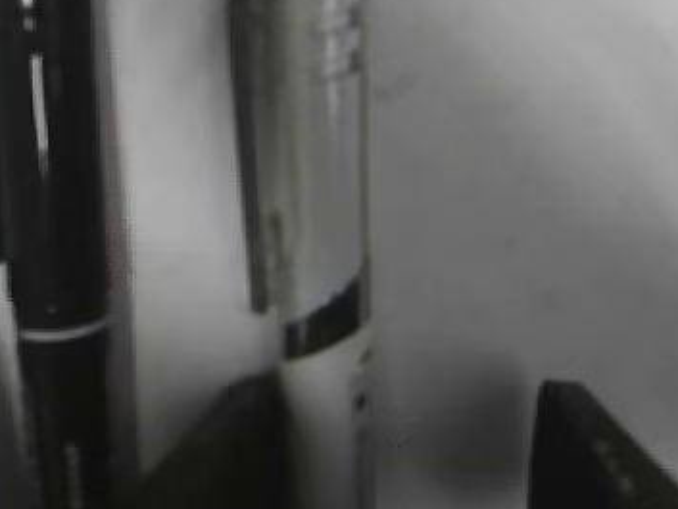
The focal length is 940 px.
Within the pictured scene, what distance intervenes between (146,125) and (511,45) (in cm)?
4.6

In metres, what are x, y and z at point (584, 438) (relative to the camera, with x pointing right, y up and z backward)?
(0.026, -0.019, -0.100)

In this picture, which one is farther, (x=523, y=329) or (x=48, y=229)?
(x=523, y=329)

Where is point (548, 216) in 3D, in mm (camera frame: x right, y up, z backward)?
(28, 5, -123)

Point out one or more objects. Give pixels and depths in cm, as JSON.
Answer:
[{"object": "black pen", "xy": [45, 214], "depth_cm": 10.4}, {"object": "silver pen", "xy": [315, 250], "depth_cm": 11.2}]

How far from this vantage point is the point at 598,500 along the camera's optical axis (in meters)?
0.090

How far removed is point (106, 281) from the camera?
0.110m

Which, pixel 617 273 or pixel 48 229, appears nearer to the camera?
pixel 48 229

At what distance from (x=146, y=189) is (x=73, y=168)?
0.045 feet

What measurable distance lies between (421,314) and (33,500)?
52 mm

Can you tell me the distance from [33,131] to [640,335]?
0.083m

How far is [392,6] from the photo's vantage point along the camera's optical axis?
0.370ft

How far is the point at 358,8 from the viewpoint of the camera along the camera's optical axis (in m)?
0.108

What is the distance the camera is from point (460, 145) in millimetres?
119

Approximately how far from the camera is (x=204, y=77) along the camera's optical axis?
0.370ft

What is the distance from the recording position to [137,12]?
10.9 cm

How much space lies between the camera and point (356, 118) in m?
0.110
